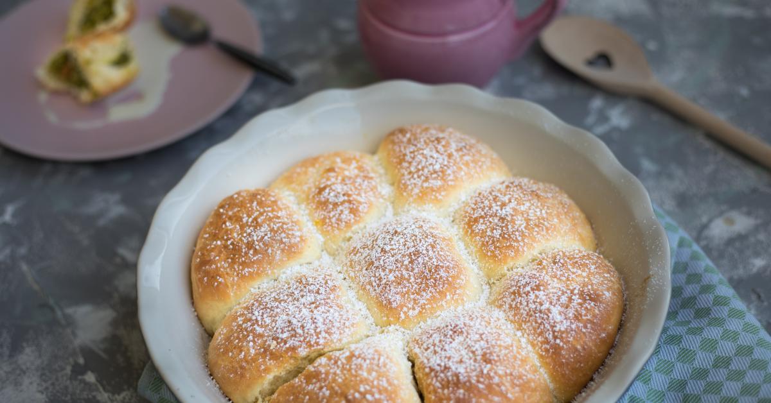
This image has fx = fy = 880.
<question>In terms of depth, which comes first from the camera: the golden brown bun at (x=246, y=250) or the metal spoon at (x=201, y=34)?</question>
<answer>The golden brown bun is nearer.</answer>
<question>Depth reading at the spoon handle at (x=257, y=61)?</question>
<answer>67.5 cm from the camera.</answer>
<question>Depth reading at the point at (x=200, y=2)?</question>
<answer>74.5 cm.</answer>
<question>What depth does the camera see the point at (x=434, y=206) at?</question>
<answer>52.5 cm or so.</answer>
<question>Roughly how far is the golden brown bun at (x=246, y=250) from the spoon handle at (x=257, y=61) in the actual scene?</question>
<answer>They're about 21.9 cm apart.</answer>
<question>is the camera less than 100 cm away from the point at (x=103, y=340)</question>
<answer>Yes.</answer>
<question>Compute the depth of the point at (x=482, y=61) in camera coordinates.</question>
<answer>The point at (x=482, y=61) sits about 61.9 cm away.</answer>
<question>Tell me the distance between the metal spoon at (x=201, y=34) and the point at (x=434, y=206).</question>
<answer>29.3 cm or so.</answer>
